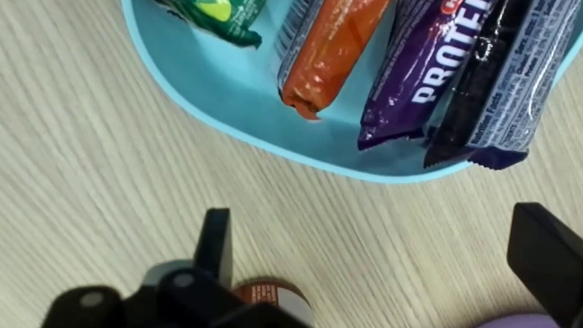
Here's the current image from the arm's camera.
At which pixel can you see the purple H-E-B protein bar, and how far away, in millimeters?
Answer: [445, 39], 204 millimeters
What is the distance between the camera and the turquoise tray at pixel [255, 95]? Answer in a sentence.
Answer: The depth is 245 millimeters.
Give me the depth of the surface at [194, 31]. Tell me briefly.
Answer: Roughly 230 millimeters.
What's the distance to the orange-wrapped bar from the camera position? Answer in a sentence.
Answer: It's roughly 192 millimeters from the lens.
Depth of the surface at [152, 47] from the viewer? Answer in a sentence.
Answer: The surface at [152, 47] sits about 208 millimeters away.
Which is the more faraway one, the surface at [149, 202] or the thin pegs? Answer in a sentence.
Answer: I can't see the thin pegs here.
